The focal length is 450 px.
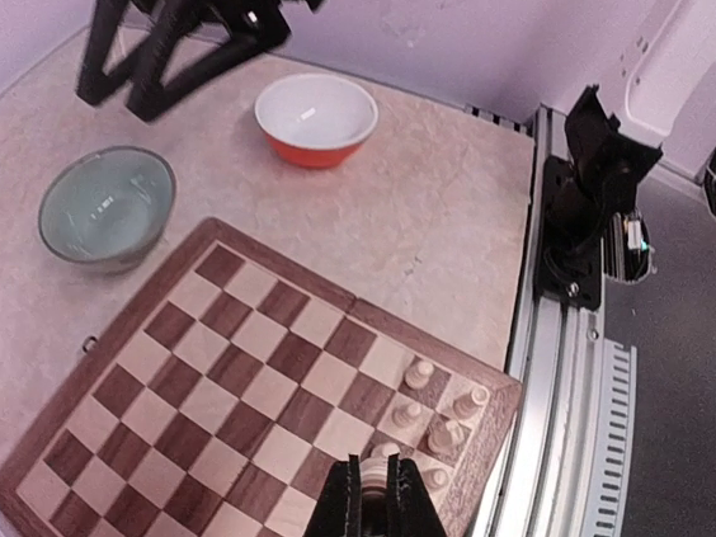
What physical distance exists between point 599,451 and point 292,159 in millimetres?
376

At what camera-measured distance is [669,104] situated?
26.5cm

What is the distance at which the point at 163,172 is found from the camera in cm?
33.8

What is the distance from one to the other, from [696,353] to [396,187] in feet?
1.19

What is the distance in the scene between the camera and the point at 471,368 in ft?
1.03

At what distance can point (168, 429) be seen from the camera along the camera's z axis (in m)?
0.27

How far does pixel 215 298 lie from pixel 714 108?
64.9 cm

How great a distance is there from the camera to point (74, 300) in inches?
12.92

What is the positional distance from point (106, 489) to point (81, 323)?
0.14 metres

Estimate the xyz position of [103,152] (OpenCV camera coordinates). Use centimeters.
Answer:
(-22.2, -9.9, 33.9)

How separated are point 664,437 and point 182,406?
1.303ft

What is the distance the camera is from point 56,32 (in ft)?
1.78

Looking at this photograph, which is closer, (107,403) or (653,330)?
(107,403)

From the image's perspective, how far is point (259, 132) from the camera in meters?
0.46

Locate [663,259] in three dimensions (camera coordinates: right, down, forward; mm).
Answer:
(349, -8, 432)

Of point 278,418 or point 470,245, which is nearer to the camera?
point 278,418

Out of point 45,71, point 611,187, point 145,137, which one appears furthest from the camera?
point 45,71

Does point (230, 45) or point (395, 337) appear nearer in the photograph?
point (230, 45)

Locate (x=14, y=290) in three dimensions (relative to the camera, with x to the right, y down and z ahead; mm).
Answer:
(-310, 22, 323)

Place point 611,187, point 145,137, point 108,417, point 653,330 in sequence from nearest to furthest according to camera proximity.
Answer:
point 108,417, point 611,187, point 653,330, point 145,137

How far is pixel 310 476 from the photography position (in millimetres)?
261

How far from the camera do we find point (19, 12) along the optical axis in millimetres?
452

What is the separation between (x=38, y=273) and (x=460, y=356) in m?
0.37
